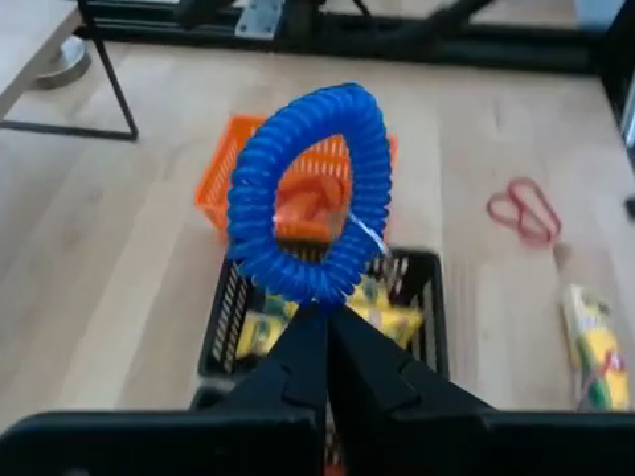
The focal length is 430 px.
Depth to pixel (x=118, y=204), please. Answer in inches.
15.9 in.

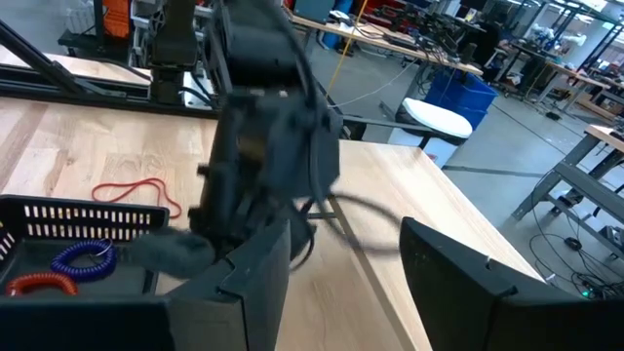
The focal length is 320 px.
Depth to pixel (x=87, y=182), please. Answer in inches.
16.4 in.

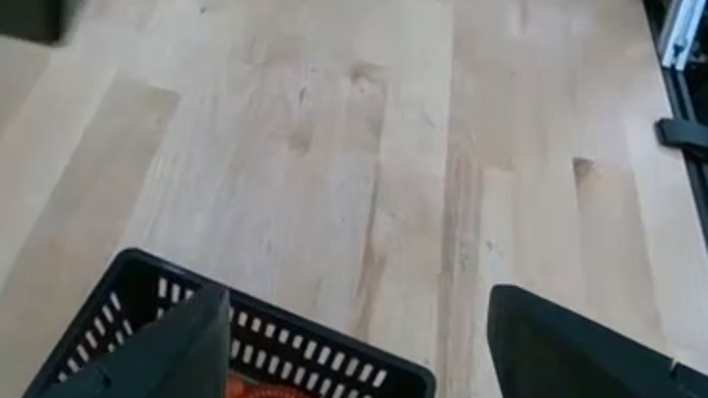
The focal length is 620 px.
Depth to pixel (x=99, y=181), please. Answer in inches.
14.1 in.

